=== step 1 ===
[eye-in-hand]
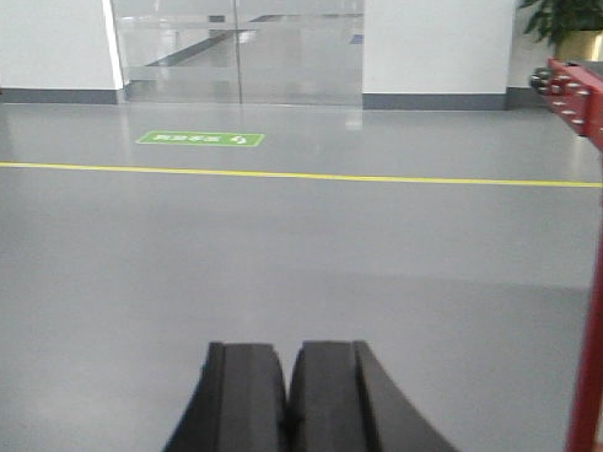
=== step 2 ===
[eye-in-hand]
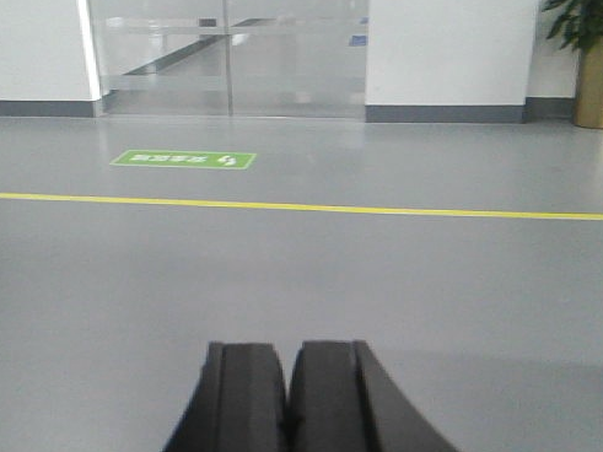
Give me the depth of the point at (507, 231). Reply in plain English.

Somewhere near 2.27m.

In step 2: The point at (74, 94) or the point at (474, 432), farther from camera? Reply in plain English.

The point at (74, 94), by depth.

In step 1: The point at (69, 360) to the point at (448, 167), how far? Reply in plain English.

Best guess: 2.02m.

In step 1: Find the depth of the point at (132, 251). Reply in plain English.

Somewhere near 2.20m.

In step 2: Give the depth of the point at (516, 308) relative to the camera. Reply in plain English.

Depth: 1.80m.

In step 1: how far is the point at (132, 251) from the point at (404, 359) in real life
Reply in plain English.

Straight line: 1.09m.

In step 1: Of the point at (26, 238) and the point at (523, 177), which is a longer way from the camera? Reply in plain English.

the point at (523, 177)

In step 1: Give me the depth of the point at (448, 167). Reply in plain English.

About 2.99m.

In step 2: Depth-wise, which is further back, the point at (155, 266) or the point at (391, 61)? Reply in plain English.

The point at (391, 61) is the more distant one.

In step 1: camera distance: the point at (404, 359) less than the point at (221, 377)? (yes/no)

no

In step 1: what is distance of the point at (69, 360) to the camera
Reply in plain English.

1.62m from the camera.

